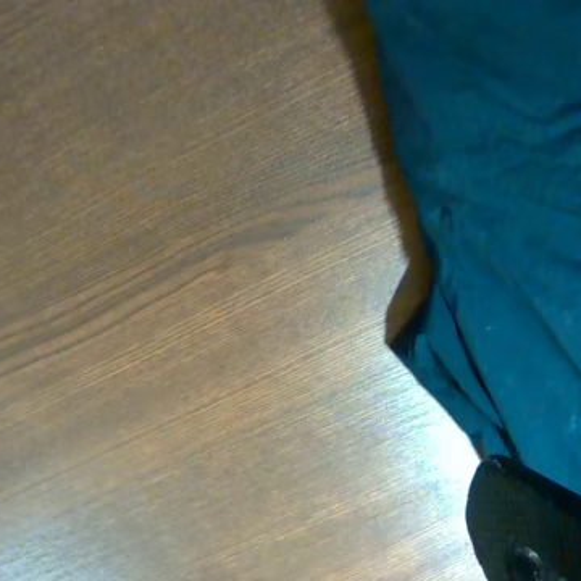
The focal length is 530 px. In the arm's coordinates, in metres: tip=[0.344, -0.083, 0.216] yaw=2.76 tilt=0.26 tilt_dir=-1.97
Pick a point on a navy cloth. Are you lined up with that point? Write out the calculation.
Navy cloth: pixel (567, 102)
Spot straight below the gripper: (228, 283)
Error right in the picture ≈ 0.172 m
Error up in the picture ≈ 0.100 m
Picture right, in the arm's axes = (cos(yaw), sin(yaw)) = (cos(2.76), sin(2.76)) = (-0.928, 0.372)
Picture up, in the arm's axes = (-sin(yaw), cos(yaw)) = (-0.372, -0.928)
Move = error right × picture right + error up × picture up = 0.172 × (-0.928, 0.372) + 0.100 × (-0.372, -0.928) = (-0.197, -0.029) m
New position = tip + move = (0.344, -0.083) + (-0.197, -0.029) = (0.147, -0.112) m
Distance to move = √((-0.197)² + (-0.029)²) = 0.199 m
Lined up (within 0.02 m)? 0.199 ≥ 0.02, so no
